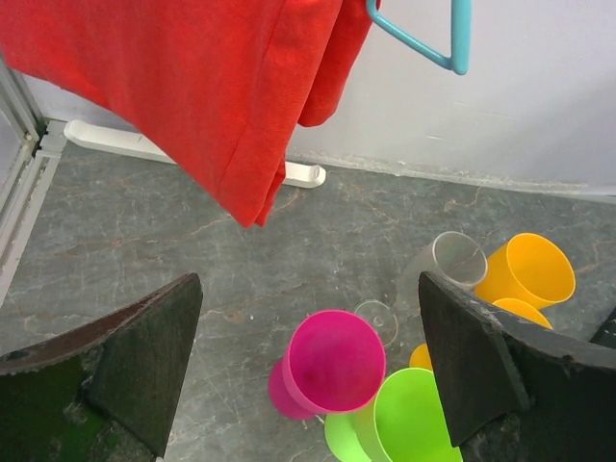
Give the depth of the surface at 381,57 relative to the camera.
Answer: 46.6 cm
Give me the direct distance from the surface at 73,199 to the surface at 165,264.
Answer: 15.4 cm
Is the surface at 165,264 in excess of 80 cm from the lens? (yes/no)
Answer: no
Out of the surface at 193,74 and the surface at 73,199, which is closer in?
Answer: the surface at 193,74
camera to the surface at 109,239 distance pls
Answer: 48.1 cm
